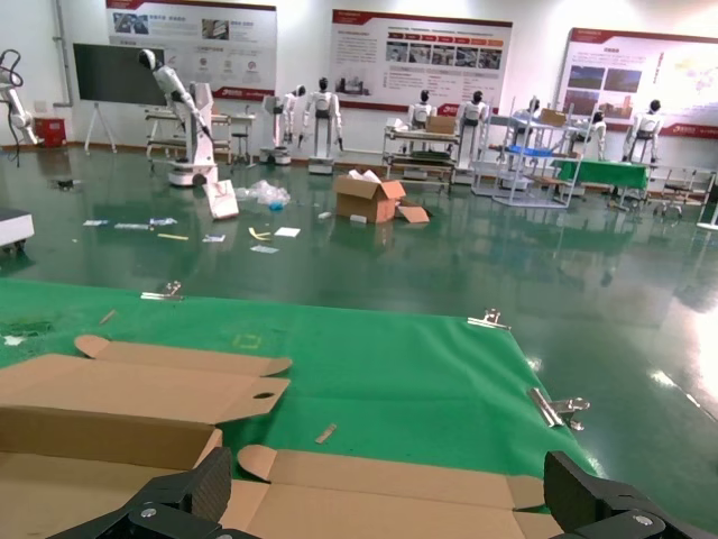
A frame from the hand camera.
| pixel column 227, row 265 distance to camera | 3.178 m |
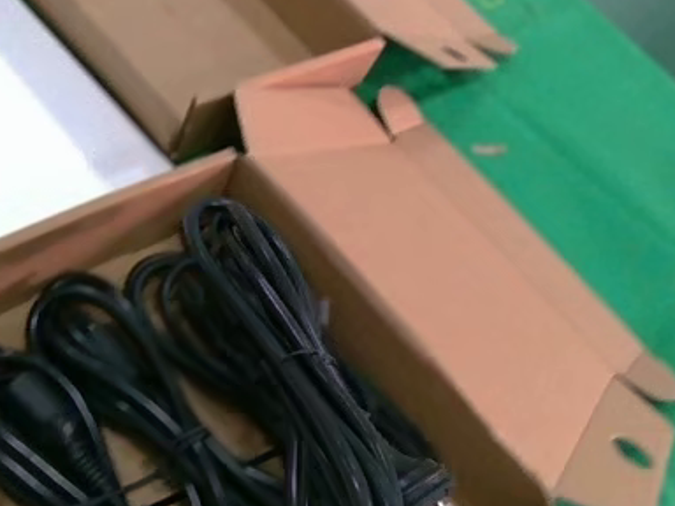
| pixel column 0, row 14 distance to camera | 0.437 m |
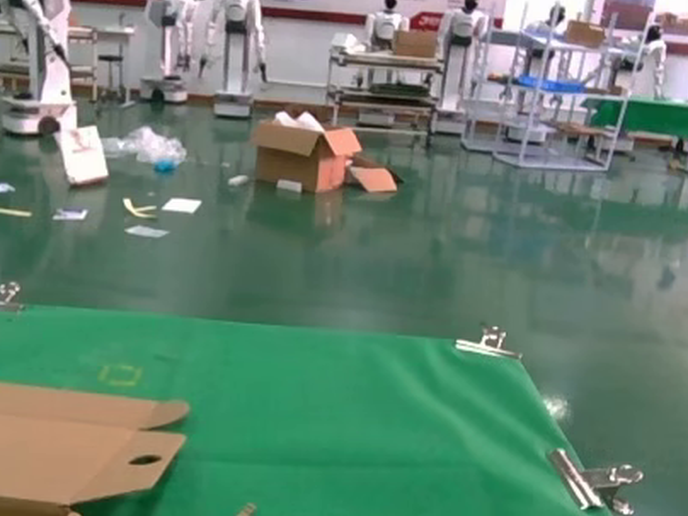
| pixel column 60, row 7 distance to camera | 5.032 m |
